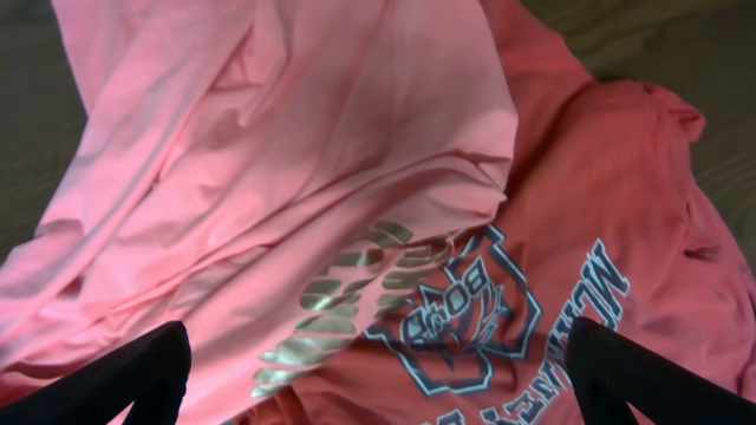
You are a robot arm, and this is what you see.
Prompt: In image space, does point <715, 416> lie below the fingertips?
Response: yes

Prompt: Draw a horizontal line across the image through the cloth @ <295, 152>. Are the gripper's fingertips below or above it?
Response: below

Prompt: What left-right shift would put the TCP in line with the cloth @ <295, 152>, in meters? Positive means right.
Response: -0.062

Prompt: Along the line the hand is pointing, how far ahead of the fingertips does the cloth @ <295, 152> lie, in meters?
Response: 0.214

